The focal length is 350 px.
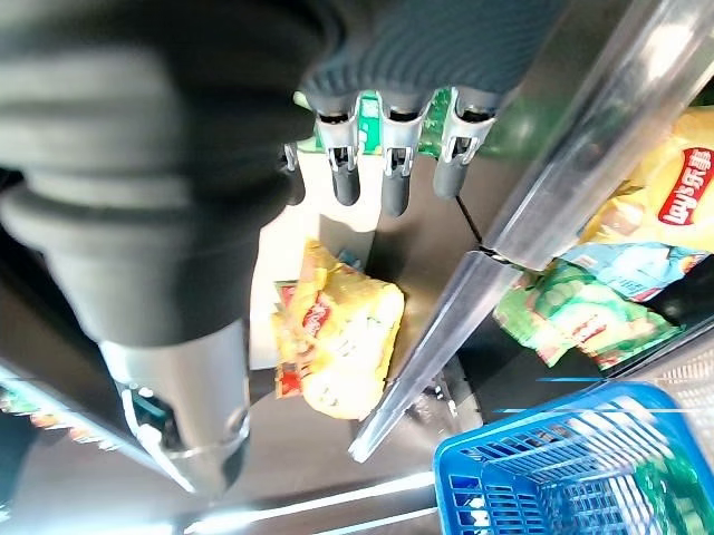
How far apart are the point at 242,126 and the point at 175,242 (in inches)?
0.79

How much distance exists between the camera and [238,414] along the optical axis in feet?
0.279

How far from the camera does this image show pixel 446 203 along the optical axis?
1.139ft

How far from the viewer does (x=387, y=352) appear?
50.8 centimetres

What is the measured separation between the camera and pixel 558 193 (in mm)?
223

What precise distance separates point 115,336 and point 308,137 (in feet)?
0.166

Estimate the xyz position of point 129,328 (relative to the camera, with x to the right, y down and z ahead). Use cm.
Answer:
(-3.7, 0.8, 6.2)

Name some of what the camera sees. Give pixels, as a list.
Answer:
- basket (559, 479)

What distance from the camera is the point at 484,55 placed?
0.077 metres

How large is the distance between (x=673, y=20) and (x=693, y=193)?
0.319 meters

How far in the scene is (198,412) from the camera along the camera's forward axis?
77 mm

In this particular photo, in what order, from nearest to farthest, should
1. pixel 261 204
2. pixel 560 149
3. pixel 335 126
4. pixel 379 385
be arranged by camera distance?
pixel 261 204
pixel 335 126
pixel 560 149
pixel 379 385

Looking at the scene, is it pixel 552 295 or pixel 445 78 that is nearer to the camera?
pixel 445 78

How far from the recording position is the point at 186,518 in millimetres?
916

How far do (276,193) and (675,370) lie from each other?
0.737 m

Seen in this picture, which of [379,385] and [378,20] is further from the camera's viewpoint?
[379,385]

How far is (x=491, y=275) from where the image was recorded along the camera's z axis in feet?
0.959

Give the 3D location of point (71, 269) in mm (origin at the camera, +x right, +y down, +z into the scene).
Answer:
(-42, -2, 55)
